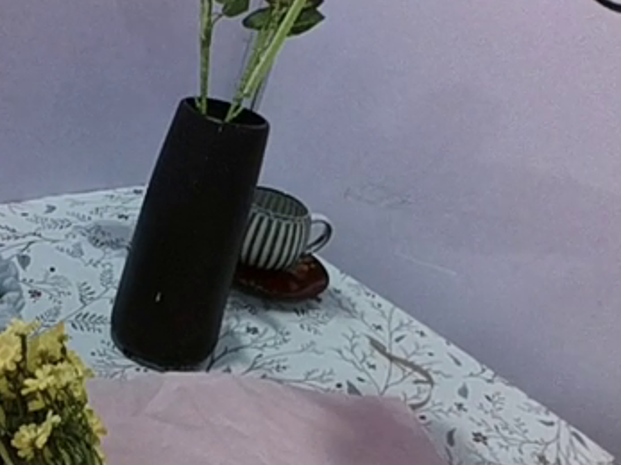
what depth is the black vase at roughly 0.471 m
Would you mind estimating how wide the black vase is? roughly 0.081 m
depth of the red saucer roughly 0.686 m
need distance the red saucer at (305, 281) to the black vase at (174, 285) roughly 0.250 m
What is the maximum extent of the black vase? roughly 0.224 m
